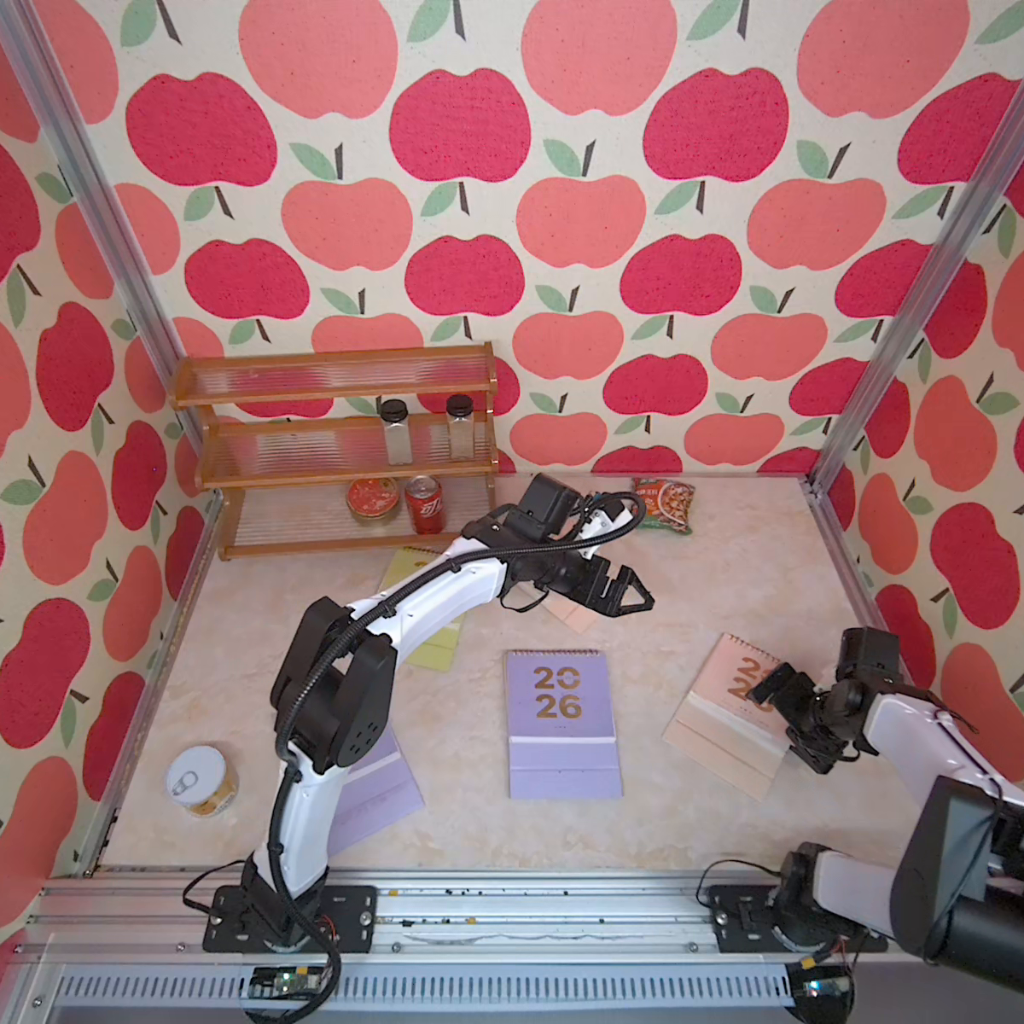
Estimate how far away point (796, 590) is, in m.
1.059
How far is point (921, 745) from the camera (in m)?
0.539
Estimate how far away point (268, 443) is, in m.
1.169
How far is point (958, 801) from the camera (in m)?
0.440
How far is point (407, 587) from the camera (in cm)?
58.1
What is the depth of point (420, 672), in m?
0.966
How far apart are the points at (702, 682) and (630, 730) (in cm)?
13.2
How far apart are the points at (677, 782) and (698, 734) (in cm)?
7.8
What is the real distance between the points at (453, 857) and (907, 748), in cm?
53.5
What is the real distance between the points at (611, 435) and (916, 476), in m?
0.499
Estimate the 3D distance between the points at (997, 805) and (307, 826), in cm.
56.0
